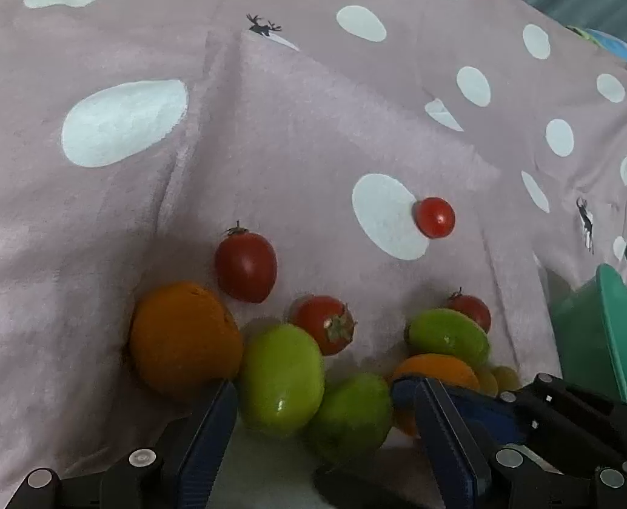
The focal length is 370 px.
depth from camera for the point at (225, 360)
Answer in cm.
12.0
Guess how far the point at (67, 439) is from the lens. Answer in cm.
8.3
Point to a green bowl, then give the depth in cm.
(613, 346), 18.6 centimetres
